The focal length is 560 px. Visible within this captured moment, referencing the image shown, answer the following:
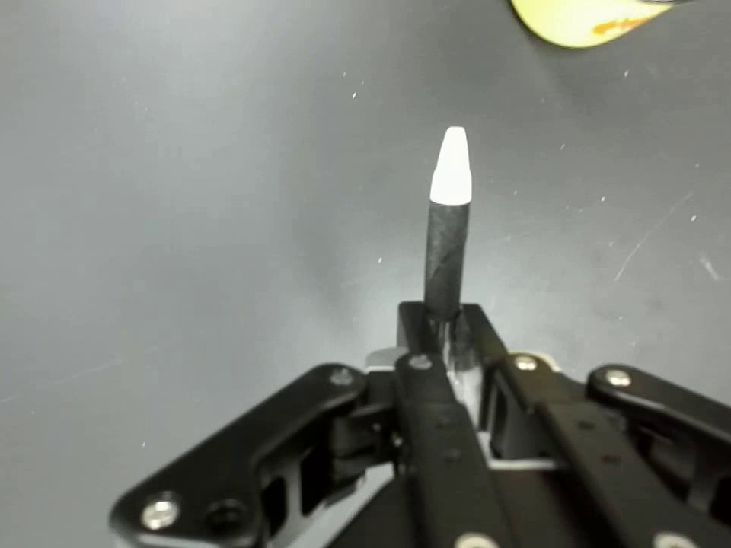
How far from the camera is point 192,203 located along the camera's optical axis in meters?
0.323

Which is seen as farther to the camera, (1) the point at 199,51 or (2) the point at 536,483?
(1) the point at 199,51

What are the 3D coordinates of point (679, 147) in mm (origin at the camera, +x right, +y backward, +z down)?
(185, -339, -75)

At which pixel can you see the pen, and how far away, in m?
[453,179], 0.161 m

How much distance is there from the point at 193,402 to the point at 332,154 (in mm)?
171

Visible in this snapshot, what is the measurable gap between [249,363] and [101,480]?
0.385 ft

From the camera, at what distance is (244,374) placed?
0.336 m

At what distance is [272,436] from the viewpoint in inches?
3.93

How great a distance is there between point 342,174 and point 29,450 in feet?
0.831

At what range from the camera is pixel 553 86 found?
330 millimetres

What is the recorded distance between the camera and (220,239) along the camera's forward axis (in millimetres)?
326

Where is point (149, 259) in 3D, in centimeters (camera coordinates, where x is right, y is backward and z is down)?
(-12.7, -32.4, -0.8)

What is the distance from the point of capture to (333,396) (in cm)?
11.3

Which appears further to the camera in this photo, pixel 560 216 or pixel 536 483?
pixel 560 216

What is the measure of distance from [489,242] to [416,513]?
272mm

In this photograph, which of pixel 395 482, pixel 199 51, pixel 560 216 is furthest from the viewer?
pixel 560 216

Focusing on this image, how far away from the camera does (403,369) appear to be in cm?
12.5

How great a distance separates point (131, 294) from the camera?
1.069 feet

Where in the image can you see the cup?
(576, 22)
